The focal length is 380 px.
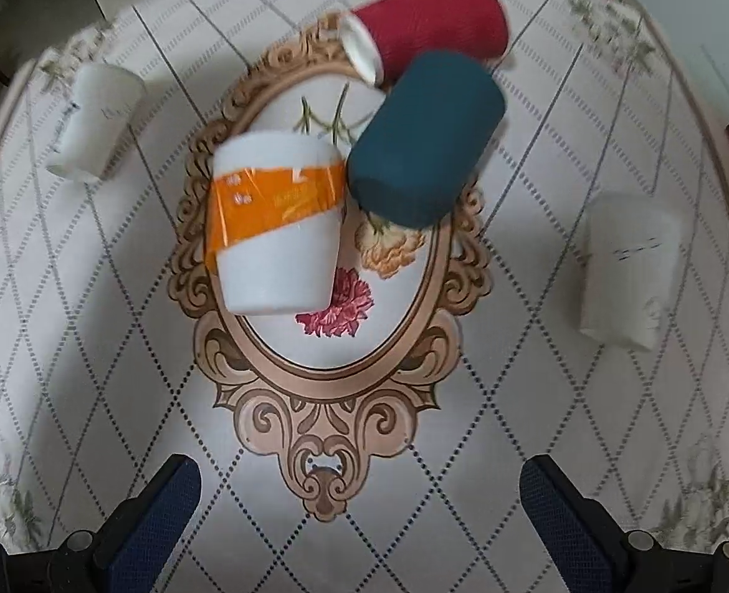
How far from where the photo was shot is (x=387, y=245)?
239 mm

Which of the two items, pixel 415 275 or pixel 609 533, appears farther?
pixel 415 275

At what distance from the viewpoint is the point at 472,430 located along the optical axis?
21.7 cm

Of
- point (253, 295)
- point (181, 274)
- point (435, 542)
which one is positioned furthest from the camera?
point (181, 274)

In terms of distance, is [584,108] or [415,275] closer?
[415,275]

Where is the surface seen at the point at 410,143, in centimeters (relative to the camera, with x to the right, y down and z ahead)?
(2.4, -8.1, 18.9)

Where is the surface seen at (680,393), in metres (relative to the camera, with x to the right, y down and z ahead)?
(0.250, 0.065, 0.219)

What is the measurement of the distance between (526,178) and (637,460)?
0.727 feet

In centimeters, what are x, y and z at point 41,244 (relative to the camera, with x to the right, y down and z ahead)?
(-27.8, -5.7, 24.4)

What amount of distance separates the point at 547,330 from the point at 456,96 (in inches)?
6.06

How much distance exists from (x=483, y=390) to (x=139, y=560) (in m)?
0.204

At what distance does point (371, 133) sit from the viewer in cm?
19.8

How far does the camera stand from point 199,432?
0.708ft

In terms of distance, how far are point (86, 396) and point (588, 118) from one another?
45.6 cm

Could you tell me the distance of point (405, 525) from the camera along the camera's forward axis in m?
0.204

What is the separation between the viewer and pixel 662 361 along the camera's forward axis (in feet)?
0.737

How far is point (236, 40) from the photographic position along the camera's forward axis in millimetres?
281

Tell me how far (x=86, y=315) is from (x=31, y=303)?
0.075 m

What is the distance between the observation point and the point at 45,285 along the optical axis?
0.236m

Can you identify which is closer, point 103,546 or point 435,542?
point 103,546

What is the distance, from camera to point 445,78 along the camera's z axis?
0.629 feet

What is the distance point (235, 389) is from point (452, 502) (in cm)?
15.2

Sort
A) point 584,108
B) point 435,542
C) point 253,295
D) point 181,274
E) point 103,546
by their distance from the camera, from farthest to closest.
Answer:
point 584,108
point 181,274
point 435,542
point 253,295
point 103,546
